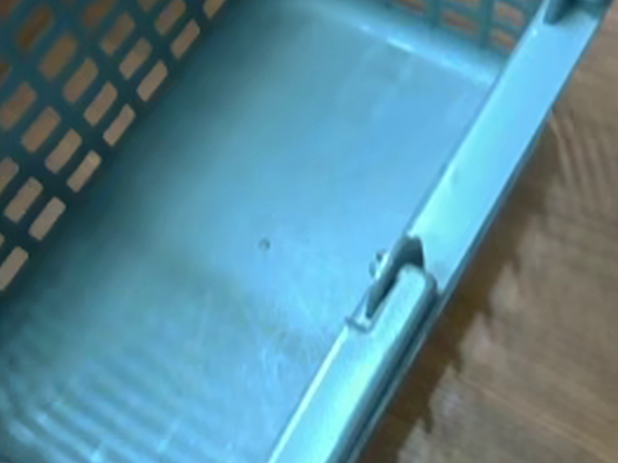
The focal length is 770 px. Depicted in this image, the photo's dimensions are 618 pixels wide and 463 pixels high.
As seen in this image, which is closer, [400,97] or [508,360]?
[508,360]

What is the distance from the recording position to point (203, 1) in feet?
1.67

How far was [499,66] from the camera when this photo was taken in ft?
1.58

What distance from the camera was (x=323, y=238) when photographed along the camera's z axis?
1.546 ft

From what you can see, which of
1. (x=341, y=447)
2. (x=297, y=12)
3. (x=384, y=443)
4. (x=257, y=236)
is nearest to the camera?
(x=341, y=447)

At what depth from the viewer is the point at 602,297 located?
1.459 ft

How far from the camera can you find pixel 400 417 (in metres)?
0.44

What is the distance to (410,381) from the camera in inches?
17.57

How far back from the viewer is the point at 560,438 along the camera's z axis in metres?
0.42

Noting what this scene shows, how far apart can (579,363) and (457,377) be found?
72mm

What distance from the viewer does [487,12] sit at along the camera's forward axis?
0.46 meters

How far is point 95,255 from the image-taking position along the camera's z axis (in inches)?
19.09

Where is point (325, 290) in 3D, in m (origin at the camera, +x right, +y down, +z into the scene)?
(0.011, 0.035, 0.459)

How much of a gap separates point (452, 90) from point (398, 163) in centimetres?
6.1

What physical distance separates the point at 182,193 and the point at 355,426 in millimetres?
335

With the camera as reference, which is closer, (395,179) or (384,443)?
(384,443)

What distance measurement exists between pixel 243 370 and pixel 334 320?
6.0cm

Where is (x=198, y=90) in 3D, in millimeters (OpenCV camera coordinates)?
(-71, -92, 517)

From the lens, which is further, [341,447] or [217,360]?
[217,360]

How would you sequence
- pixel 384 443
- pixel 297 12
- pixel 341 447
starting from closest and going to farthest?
pixel 341 447 → pixel 384 443 → pixel 297 12

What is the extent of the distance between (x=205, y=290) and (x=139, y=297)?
0.04 m

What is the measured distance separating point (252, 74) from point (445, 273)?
13.78 inches

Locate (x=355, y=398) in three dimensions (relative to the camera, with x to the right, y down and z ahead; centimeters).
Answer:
(1.1, 3.9, 17.8)
